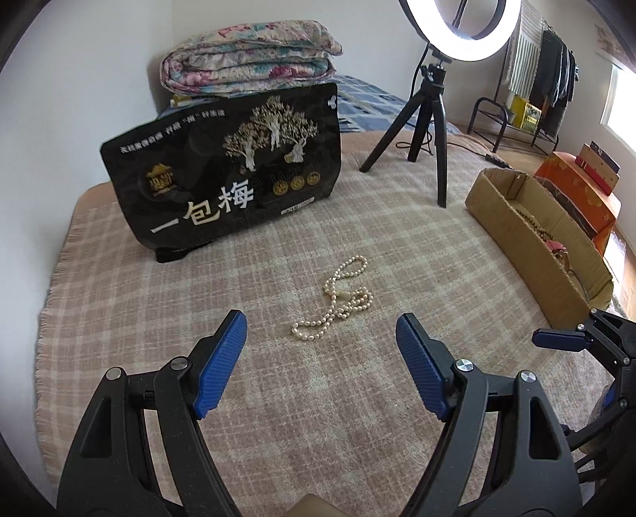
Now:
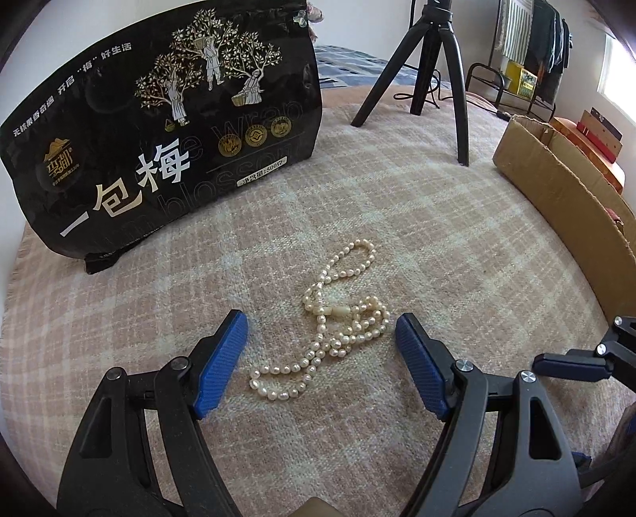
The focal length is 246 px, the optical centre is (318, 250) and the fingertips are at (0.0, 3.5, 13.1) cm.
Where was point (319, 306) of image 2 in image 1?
[332, 290]
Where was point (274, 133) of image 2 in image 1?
[309, 182]
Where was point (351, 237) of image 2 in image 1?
[353, 253]
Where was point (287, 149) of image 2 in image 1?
[315, 192]
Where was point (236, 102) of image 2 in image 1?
[287, 160]
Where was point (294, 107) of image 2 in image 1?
[323, 165]
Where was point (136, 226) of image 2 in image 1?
[209, 233]
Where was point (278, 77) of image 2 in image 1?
[315, 144]
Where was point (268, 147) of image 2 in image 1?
[304, 190]
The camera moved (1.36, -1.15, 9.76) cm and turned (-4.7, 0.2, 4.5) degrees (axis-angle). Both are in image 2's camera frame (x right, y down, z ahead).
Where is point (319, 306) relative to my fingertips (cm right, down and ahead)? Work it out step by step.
Match in image 1: (332, 290)
Lens distortion: small
With the camera's turn undone = (332, 290) rotated by (4.7, -0.2, -4.5) degrees = (333, 268)
Disparity in y = 268 - 306 = -38 px
Pixels from centre = 268 - 250 = 18 px
Depth = (focal length × move down - pixels from centre × move ahead) / disparity = (246 × (-1.15) - 18 × 9.76) / (-38) = (-282.9 - 175.68) / (-38) = -458.58 / (-38) = 12.1 cm
Right of the camera = (x - centre x) × depth / focal length = (319 - 318) × 12.1 / 246 = 0.0 cm
Down from the camera = (y - centre y) × depth / focal length = (306 - 250) × 12.1 / 246 = 2.8 cm
From the fingertips = (right, down, depth) - fingertips = (0.0, 2.8, 12.1) - (0.0, 3.5, 13.1) = (0.0, -0.7, -1.0) cm
Would the fingertips close on that exact spot? yes
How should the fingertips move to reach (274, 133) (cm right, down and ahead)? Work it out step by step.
Match in image 1: (309, 182)
Lens distortion: too large to triangulate
Estimated depth ≈ 16.5 cm
Right of the camera ≈ -3.3 cm
Down from the camera ≈ -8.6 cm
From the fingertips = (right, down, depth) - fingertips = (-3.3, -8.6, 16.5) - (0.0, 3.5, 13.1) = (-3.3, -12.1, 3.4) cm
Would the fingertips close on that exact spot? no
